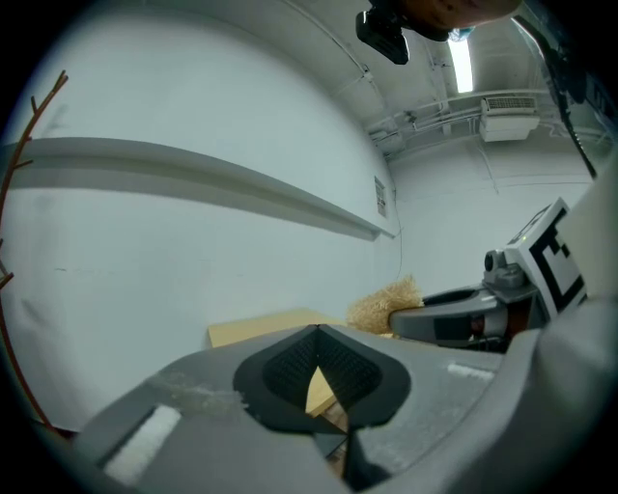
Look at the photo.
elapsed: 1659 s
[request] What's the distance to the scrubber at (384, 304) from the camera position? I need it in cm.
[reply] Its depth is about 13.8 cm.
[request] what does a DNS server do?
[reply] It translates domain names into IP addresses.
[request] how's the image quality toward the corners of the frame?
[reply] dark, with fisheye distortion
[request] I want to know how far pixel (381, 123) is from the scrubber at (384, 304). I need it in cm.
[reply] The distance is about 234.2 cm.
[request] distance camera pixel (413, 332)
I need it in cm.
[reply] I'd estimate 9.8 cm.
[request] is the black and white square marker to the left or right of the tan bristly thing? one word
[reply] Right
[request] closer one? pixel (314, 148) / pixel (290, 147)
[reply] Pixel (290, 147) is in front.
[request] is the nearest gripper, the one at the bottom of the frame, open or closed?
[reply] It looks closed or nearly closed, with the tips of its black fingers meeting.
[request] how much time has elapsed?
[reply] 1659 seconds have elapsed.
